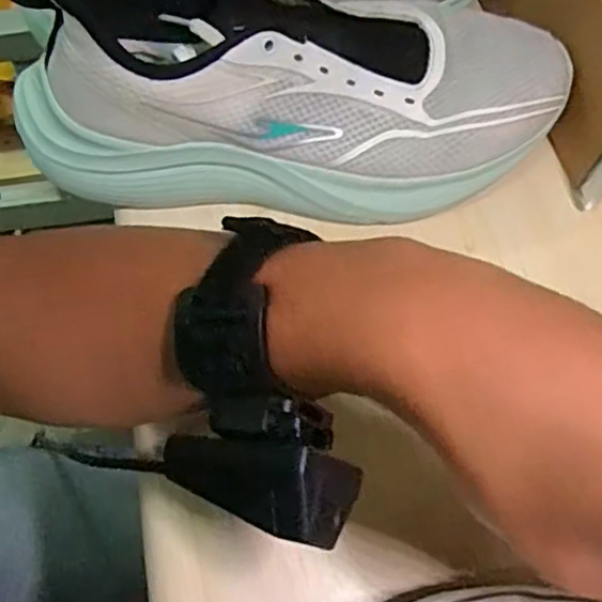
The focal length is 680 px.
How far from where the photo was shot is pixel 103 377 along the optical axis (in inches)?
10.94

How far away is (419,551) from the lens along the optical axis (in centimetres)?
30.3

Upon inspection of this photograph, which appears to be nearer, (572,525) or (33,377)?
(572,525)

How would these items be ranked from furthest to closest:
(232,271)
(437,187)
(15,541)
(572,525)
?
(15,541), (437,187), (232,271), (572,525)

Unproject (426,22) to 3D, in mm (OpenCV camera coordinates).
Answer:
(63, -142, 345)

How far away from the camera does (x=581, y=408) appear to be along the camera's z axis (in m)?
0.186

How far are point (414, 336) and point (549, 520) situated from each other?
58 mm

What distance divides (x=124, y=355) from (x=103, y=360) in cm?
1.2

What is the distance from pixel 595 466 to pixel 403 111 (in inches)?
8.36

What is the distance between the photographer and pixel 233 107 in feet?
1.009

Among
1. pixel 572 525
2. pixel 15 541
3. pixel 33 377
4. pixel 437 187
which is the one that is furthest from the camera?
pixel 15 541

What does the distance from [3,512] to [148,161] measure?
0.971 ft

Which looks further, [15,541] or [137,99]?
[15,541]

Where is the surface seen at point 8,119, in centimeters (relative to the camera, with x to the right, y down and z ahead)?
(-33.7, -20.9, 74.2)

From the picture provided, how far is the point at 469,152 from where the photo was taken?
344 mm

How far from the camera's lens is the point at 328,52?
320 mm

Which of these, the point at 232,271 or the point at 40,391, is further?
the point at 40,391

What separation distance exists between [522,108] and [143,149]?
0.617 feet

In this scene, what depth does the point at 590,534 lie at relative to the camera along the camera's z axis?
190 mm

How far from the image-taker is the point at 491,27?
364 mm

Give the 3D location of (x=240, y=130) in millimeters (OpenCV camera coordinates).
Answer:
(-29, -81, 318)

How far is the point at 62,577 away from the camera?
48.9 centimetres
